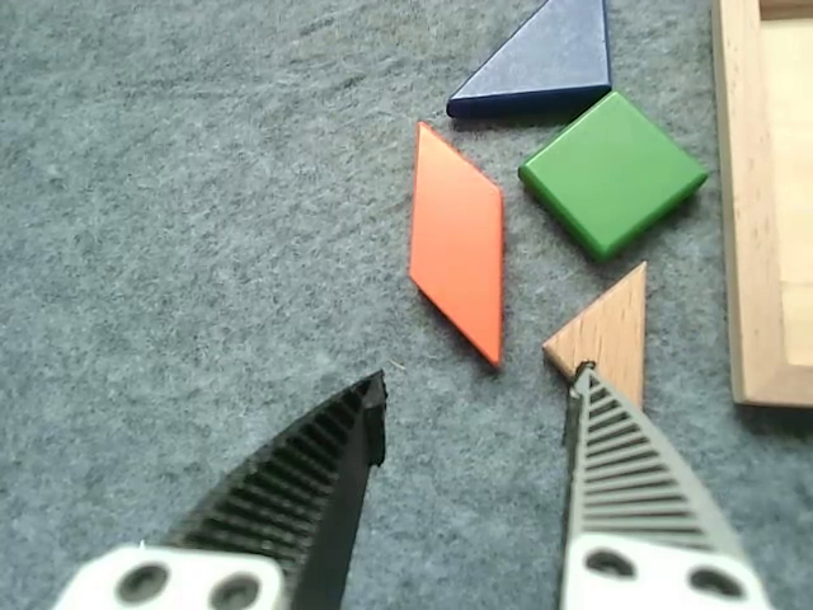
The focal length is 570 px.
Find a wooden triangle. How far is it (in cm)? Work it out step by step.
Position in the image: (609, 341)
Edge pixels: (557, 332), (644, 334)
Span in the image = √((644 - 557)² + (334 - 332)²) = 87 px
Physical span ≈ 2.1 cm
Distance = focal length · physical span / span in the image = 570 · 2.1 / 87 = 13.8 cm
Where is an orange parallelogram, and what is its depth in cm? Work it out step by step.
Position in the image: (457, 234)
Edge pixels: (410, 245), (503, 245)
Span in the image = 503 - 410 = 93 px
Physical span ≈ 2.6 cm
Distance = focal length · physical span / span in the image = 570 · 2.6 / 93 = 15.9 cm
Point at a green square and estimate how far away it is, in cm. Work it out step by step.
Position in the image: (612, 172)
Edge pixels: (558, 219), (663, 132)
Span in the image = √((663 - 558)² + (219 - 132)²) = 136 px
Physical span ≈ 3.6 cm
Distance = focal length · physical span / span in the image = 570 · 3.6 / 136 = 15.1 cm
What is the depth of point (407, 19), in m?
0.19
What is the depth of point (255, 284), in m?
0.18
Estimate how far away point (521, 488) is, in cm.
15.0
